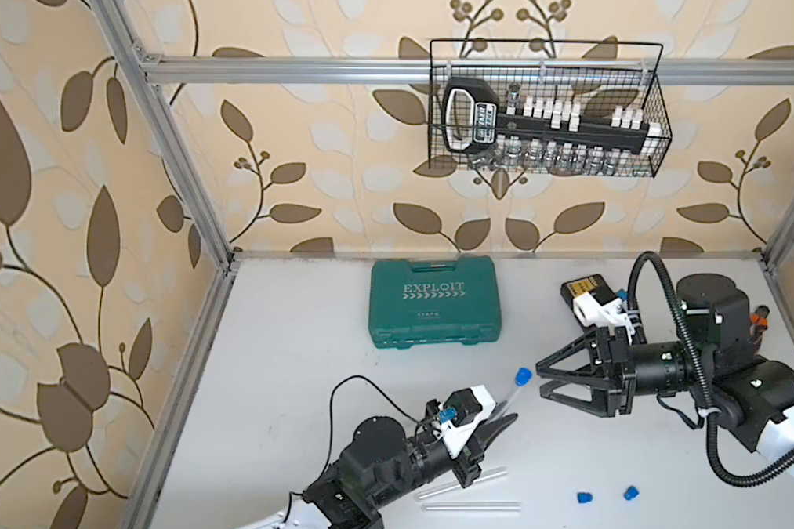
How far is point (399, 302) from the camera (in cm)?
109.8
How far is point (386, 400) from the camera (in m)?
0.642
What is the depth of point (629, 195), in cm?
114.2
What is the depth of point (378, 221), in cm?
119.9
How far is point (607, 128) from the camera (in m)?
0.841
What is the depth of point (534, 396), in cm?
68.9
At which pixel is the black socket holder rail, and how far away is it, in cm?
(472, 121), 86.4 cm
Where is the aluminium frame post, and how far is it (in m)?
(172, 124), 1.020 m
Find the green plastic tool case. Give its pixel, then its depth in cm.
(415, 300), 108.9 cm
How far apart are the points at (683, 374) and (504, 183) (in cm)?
61.5
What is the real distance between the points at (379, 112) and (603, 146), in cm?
39.6
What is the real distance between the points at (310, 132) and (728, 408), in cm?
83.1
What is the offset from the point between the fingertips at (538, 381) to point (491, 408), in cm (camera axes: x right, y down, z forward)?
-5.6, 2.8, -2.3
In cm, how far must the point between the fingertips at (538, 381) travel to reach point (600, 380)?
8.7
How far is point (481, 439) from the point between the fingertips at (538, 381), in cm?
9.9
